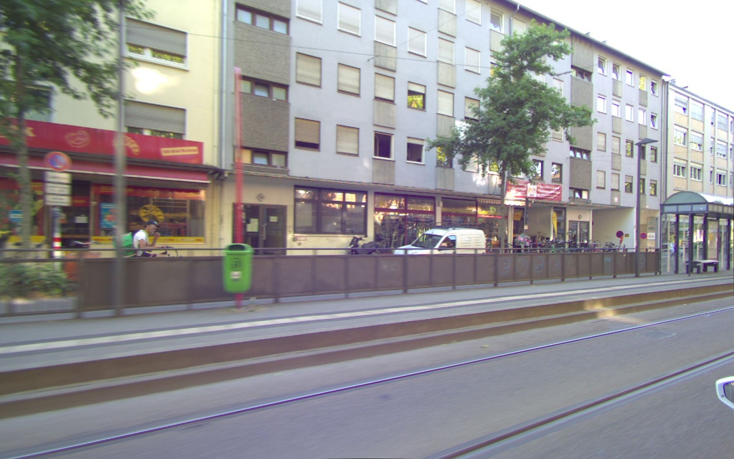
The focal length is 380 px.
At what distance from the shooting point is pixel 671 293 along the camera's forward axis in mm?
9235

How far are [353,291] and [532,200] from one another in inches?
717

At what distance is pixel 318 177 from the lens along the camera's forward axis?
1539 cm

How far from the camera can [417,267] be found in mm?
8439

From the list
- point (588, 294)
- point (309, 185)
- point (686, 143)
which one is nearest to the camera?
point (588, 294)

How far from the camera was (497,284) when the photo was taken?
31.4 feet

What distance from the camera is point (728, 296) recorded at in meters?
9.89

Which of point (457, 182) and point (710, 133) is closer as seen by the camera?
point (457, 182)

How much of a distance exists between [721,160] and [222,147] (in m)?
50.6

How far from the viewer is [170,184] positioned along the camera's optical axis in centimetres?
1399

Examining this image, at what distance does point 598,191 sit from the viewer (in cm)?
2848

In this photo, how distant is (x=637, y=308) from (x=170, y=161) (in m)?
14.1

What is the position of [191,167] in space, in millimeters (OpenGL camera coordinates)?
(-6451, 2233, -13592)

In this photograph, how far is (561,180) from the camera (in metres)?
26.2

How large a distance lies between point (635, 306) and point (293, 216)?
497 inches

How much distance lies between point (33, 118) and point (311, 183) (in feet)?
30.7

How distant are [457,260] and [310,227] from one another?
368 inches

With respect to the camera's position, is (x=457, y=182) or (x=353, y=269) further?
(x=457, y=182)

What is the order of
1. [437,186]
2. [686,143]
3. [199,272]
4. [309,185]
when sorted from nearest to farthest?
[199,272], [309,185], [437,186], [686,143]

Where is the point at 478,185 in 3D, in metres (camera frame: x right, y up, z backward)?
(6.35, 2.63, -22.10)

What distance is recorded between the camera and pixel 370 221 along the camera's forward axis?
1843 centimetres

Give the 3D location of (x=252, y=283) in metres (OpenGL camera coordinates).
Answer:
(-2.05, -0.85, -6.56)
